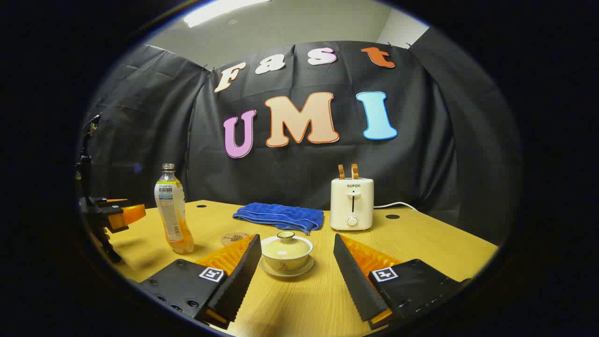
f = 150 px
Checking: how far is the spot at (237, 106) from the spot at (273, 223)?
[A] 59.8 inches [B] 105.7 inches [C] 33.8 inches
[C] 33.8 inches

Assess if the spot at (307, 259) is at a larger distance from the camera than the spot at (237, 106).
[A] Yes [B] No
[B] No

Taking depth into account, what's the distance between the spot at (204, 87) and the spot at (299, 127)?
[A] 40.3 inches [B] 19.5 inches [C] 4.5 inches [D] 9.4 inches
[A] 40.3 inches

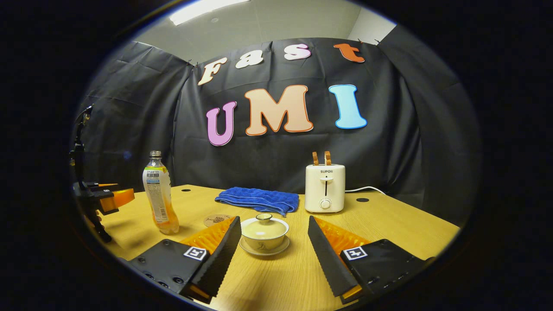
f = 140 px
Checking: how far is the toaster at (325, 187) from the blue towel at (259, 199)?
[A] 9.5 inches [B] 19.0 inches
[A] 9.5 inches

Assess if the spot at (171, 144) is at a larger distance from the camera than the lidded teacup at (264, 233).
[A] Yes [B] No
[A] Yes

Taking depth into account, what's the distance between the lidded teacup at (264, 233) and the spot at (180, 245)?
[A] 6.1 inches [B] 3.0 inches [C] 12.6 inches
[A] 6.1 inches

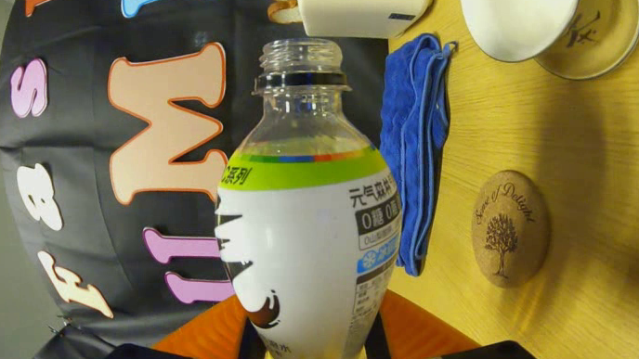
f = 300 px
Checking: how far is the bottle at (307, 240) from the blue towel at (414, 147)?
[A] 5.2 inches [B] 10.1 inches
[B] 10.1 inches

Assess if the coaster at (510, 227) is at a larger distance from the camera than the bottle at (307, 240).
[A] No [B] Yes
[B] Yes

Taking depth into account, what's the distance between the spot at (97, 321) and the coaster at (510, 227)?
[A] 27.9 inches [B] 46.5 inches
[B] 46.5 inches

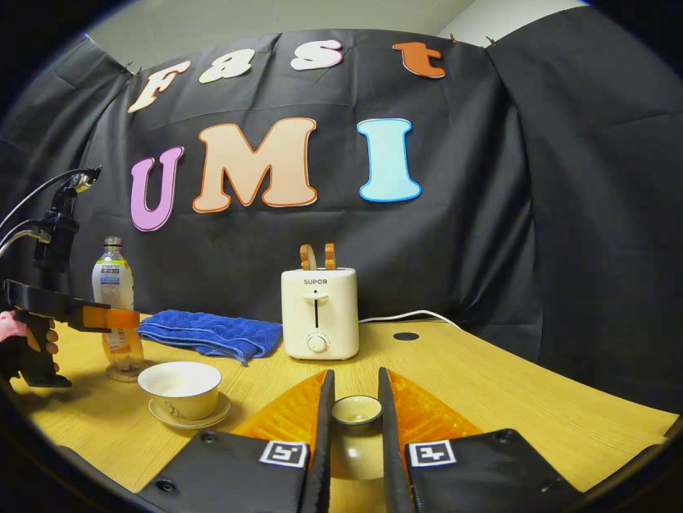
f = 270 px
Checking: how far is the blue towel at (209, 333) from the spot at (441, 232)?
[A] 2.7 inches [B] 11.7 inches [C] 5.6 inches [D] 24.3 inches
[D] 24.3 inches

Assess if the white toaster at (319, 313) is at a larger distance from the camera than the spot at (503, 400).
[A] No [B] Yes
[B] Yes

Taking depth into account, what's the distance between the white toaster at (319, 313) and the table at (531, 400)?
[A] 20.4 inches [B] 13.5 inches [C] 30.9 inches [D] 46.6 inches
[B] 13.5 inches

